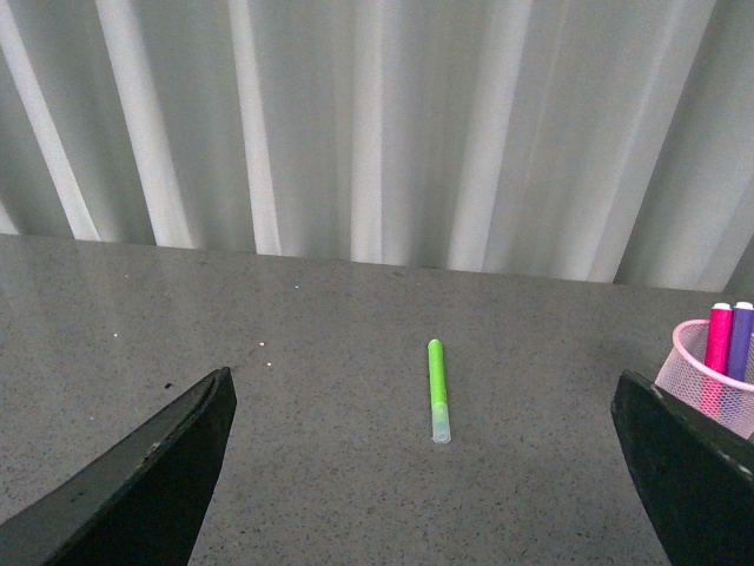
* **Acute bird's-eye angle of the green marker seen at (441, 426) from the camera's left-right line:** 87°
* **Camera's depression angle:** 30°
